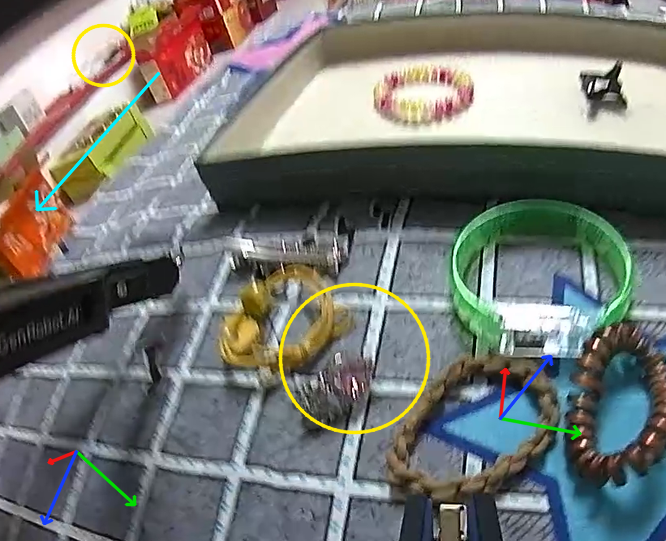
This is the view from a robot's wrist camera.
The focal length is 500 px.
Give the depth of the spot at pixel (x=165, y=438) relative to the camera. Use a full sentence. Along the camera's viewing axis, the spot at pixel (x=165, y=438) is 19.5 cm out.
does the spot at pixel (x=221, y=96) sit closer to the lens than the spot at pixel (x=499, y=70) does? No
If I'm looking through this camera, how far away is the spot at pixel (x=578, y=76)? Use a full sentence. From the lens, the spot at pixel (x=578, y=76) is about 30.5 cm away.
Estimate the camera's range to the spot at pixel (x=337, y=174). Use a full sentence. From the viewpoint of this photo, the spot at pixel (x=337, y=174) is 25.2 cm away.
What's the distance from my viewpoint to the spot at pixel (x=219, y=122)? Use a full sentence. In this image, the depth of the spot at pixel (x=219, y=122) is roughly 39.5 cm.
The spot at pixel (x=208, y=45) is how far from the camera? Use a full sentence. The estimated depth of the spot at pixel (x=208, y=45) from the camera is 244.3 cm.
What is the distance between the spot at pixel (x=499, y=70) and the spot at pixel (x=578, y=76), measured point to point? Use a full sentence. Measured point to point, the spot at pixel (x=499, y=70) and the spot at pixel (x=578, y=76) are 5.7 cm apart.
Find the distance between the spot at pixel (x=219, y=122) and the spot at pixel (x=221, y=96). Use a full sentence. From the spot at pixel (x=219, y=122) to the spot at pixel (x=221, y=96) it is 6.1 cm.
